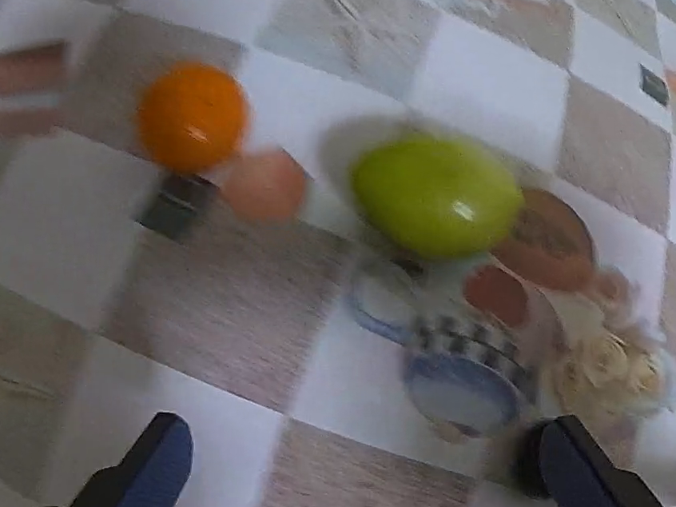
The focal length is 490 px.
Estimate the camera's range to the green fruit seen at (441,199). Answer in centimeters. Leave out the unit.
14.3
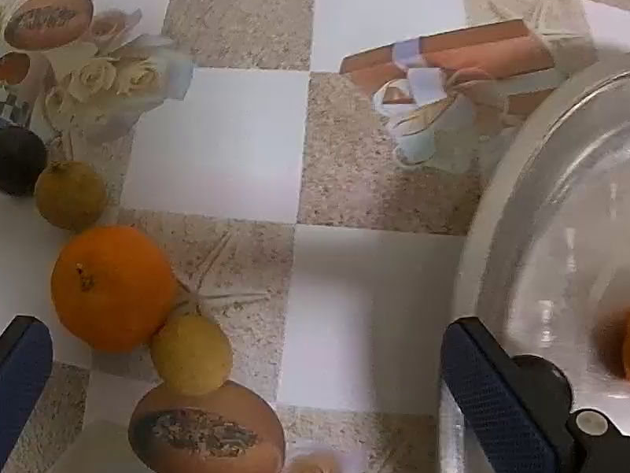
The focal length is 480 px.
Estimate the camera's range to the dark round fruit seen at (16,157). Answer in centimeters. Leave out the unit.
17.4
